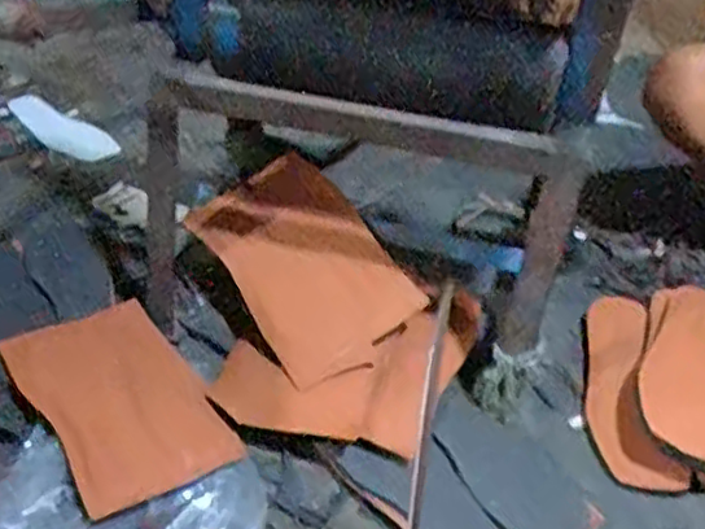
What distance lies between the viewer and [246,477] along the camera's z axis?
74.4cm

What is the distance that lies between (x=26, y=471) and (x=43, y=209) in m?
0.483

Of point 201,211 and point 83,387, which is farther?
point 201,211

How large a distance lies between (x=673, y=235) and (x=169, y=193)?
25.67 inches

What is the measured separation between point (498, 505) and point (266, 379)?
0.251 metres

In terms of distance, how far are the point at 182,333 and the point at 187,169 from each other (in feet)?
0.638

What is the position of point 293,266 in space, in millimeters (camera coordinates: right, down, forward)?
(-65, 2, 861)

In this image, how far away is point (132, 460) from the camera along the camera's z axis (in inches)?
28.26

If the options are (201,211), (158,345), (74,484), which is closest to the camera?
(74,484)

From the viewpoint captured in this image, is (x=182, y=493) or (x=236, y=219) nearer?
(x=182, y=493)

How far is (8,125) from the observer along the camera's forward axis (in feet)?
3.848

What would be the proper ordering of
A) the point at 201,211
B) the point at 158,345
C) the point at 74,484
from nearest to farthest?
the point at 74,484, the point at 158,345, the point at 201,211

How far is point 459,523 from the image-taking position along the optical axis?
2.344 ft

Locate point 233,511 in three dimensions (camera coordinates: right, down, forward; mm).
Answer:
(-110, 228, 718)

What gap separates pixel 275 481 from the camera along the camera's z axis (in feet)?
2.450

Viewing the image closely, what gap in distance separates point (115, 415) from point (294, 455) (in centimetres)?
17.7

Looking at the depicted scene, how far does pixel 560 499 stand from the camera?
0.749 meters

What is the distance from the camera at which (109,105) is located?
1.172m

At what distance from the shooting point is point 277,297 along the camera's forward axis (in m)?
0.839

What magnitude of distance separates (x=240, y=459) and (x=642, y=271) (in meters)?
0.587

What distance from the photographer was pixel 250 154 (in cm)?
90.9

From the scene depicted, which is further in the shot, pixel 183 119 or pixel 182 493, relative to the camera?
pixel 183 119

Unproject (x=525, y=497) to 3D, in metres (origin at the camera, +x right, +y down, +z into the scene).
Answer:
(0.162, 0.219, 0.746)
